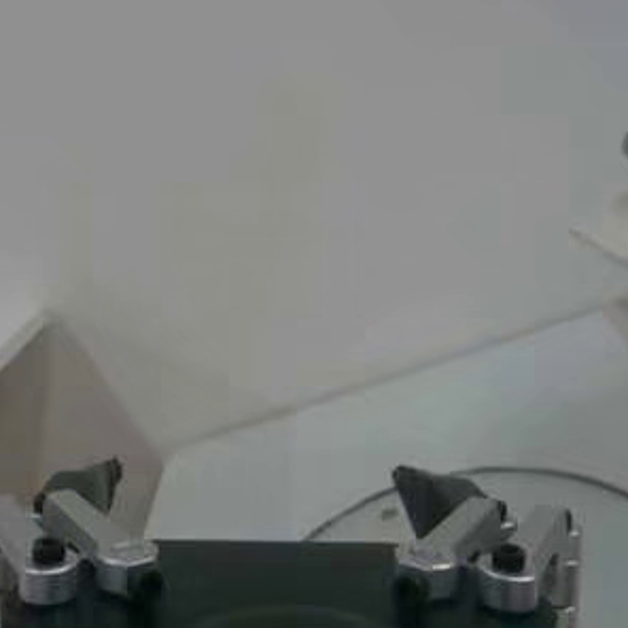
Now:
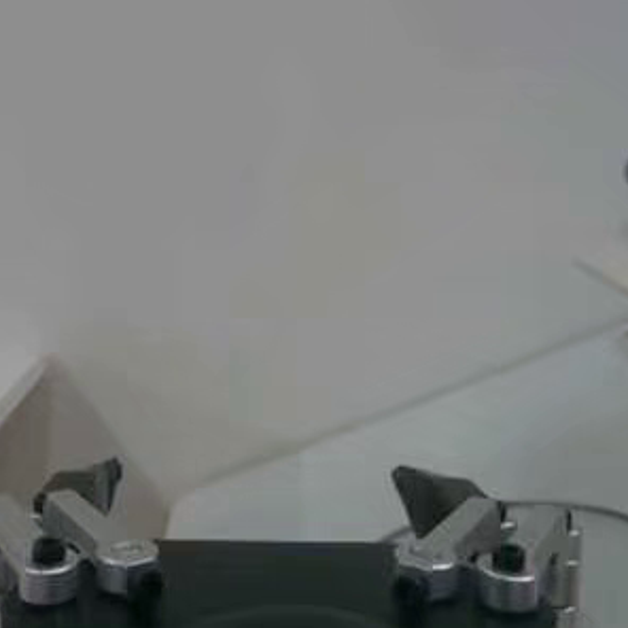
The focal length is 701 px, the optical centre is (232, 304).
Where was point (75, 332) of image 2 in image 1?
[77, 285]
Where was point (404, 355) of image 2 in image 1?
[400, 323]
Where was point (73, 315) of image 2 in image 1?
[75, 268]
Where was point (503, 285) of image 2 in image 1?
[503, 258]
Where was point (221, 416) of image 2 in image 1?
[217, 375]
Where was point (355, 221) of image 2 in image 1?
[359, 187]
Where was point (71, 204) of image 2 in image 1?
[77, 158]
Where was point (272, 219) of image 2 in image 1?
[276, 182]
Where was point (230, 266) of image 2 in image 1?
[232, 226]
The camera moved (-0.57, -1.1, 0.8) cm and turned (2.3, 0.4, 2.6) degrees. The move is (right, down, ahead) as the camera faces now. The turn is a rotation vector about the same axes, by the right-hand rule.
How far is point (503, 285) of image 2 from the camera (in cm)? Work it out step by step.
Same point in image 1: (503, 258)
Lens distortion: small
Without the rotation = (503, 258) rotated by (-2.3, -0.4, -2.6) degrees = (495, 274)
Parallax in y = 274 - 285 = -11 px
Pixels from centre = 274 - 304 = -30 px
Depth = (focal length * move down - pixels from centre * move ahead) / parallax = (701 * (-1.1) - (-30) * 0.8) / (-11) = (-771.1 - (-24)) / (-11) = -747.1 / (-11) = 67.9 cm
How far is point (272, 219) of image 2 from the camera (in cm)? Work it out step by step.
Same point in image 1: (276, 182)
Lens distortion: small
Without the rotation = (276, 182) rotated by (-2.3, -0.4, -2.6) degrees = (266, 209)
Parallax in y = 209 - 219 = -10 px
Pixels from centre = 209 - 304 = -95 px
Depth = (focal length * move down - pixels from centre * move ahead) / parallax = (701 * (-1.1) - (-95) * 0.8) / (-10) = (-771.1 - (-76)) / (-10) = -695.1 / (-10) = 69.5 cm
